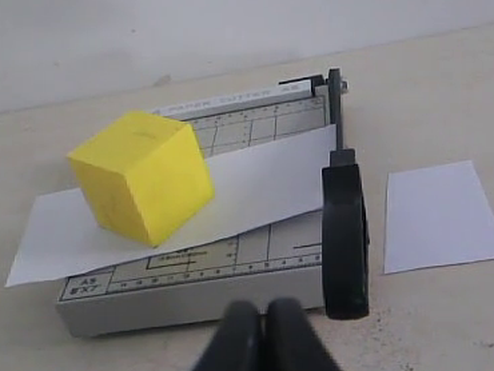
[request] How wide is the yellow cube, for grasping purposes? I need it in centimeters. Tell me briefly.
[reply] Roughly 8.5 centimeters.
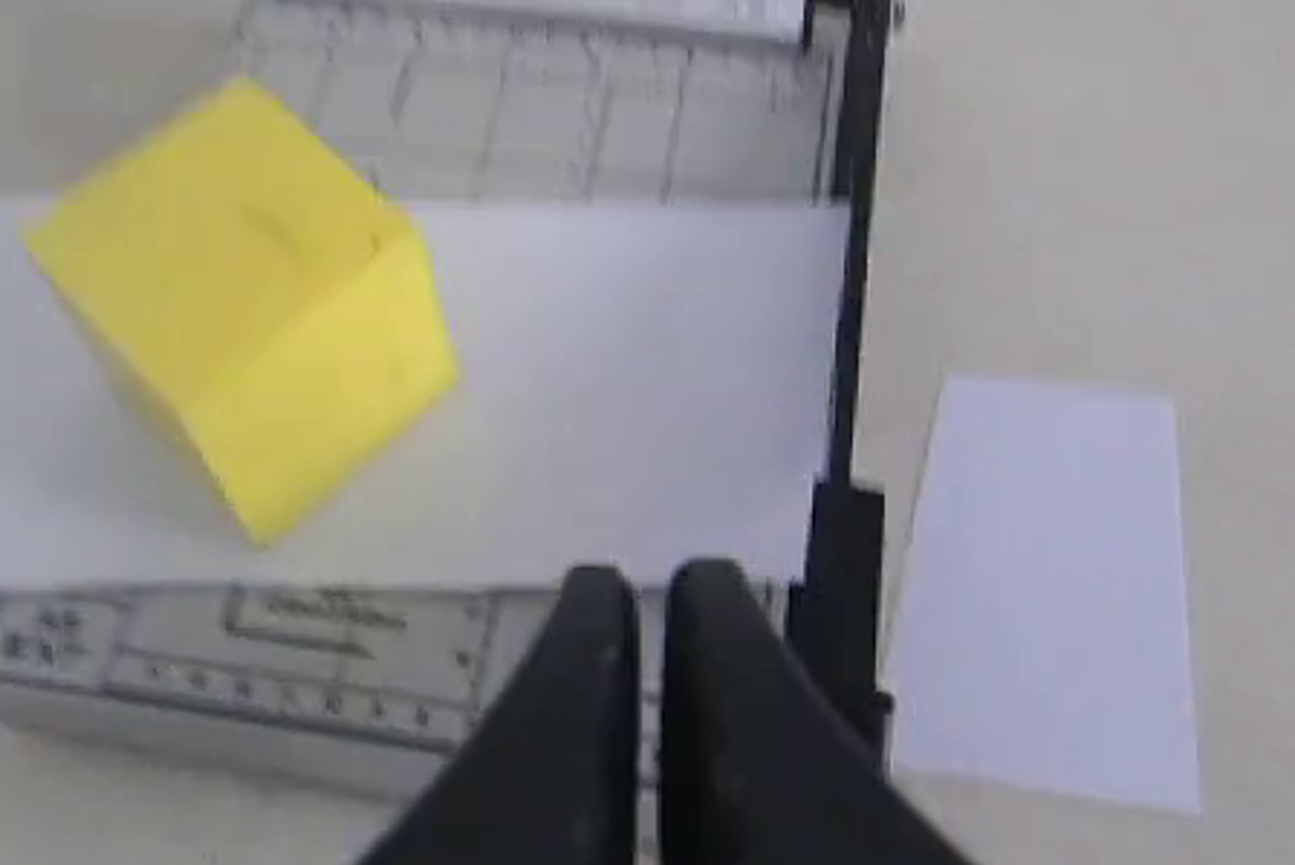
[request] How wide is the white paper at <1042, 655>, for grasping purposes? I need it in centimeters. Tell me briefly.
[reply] Roughly 7.0 centimeters.
